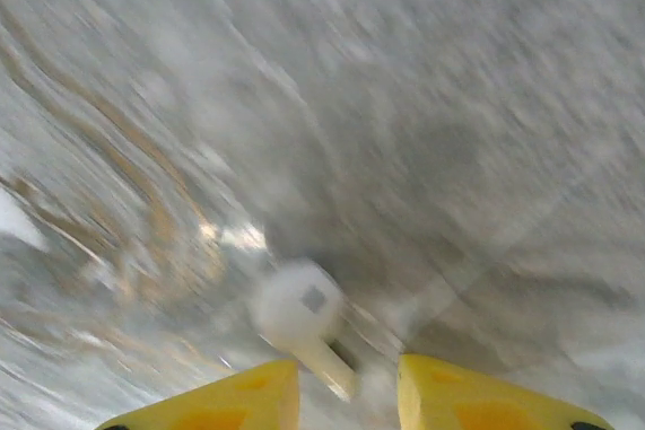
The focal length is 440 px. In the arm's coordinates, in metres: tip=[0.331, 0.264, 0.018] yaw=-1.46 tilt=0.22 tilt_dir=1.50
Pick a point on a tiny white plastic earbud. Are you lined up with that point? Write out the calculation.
Tiny white plastic earbud: at (296, 304)
Going straight down, the gripper lands at: (351, 373)
Error right in the picture ≈ -0.011 m
Error up in the picture ≈ 0.018 m
Picture right, in the arm's axes = (cos(yaw), sin(yaw)) = (cos(-1.46), sin(-1.46)) = (0.111, -0.994)
Picture up, in the arm's axes = (-sin(yaw), cos(yaw)) = (0.994, 0.111)
Move = error right × picture right + error up × picture up = -0.011 × (0.111, -0.994) + 0.018 × (0.994, 0.111) = (0.017, 0.013) m
Goal = tip + move = (0.331, 0.264) + (0.017, 0.013) = (0.348, 0.277) m
Length of the move = √(0.017² + 0.013²) = 0.021 m
Lined up (within 0.02 m)? 0.021 ≥ 0.02, so no
